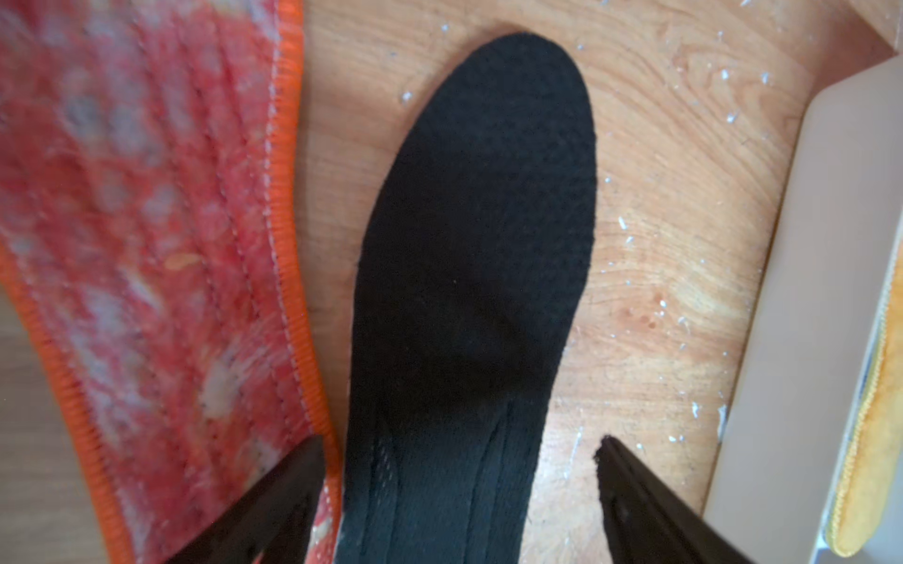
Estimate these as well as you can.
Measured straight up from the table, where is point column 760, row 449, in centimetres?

~1.8 centimeters

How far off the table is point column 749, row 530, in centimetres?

~2.2 centimeters

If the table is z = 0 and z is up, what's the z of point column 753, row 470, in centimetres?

~1.8 centimeters

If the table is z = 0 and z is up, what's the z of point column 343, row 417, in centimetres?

~0.0 centimeters

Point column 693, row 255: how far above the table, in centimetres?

~0.0 centimeters

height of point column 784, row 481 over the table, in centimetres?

~2.9 centimeters

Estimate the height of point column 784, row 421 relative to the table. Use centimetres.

~2.4 centimeters

